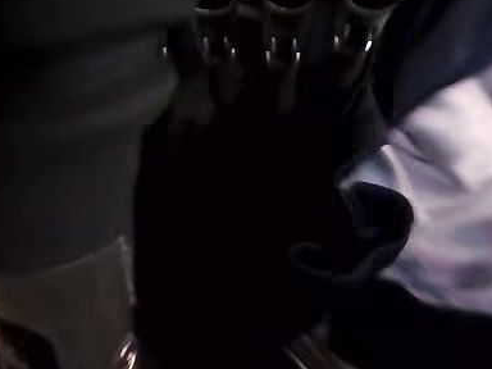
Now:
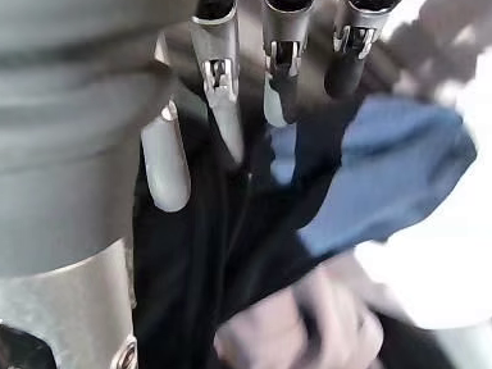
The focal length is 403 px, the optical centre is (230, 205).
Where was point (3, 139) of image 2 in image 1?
moved
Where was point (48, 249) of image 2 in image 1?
moved
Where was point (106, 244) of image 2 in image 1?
on the gripper
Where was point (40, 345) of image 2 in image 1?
on the gripper
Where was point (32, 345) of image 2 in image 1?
on the gripper
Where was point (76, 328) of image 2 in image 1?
on the gripper
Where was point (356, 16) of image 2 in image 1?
on the gripper
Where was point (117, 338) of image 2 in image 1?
on the gripper
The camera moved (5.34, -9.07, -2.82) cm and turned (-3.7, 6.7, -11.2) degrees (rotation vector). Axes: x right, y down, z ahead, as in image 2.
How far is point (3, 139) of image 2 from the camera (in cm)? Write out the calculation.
In image 1: it moved, so can't triangulate
Depth ≈ 4.6 cm
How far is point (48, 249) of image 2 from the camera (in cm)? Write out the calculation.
In image 1: it moved, so can't triangulate
Depth ≈ 6.0 cm
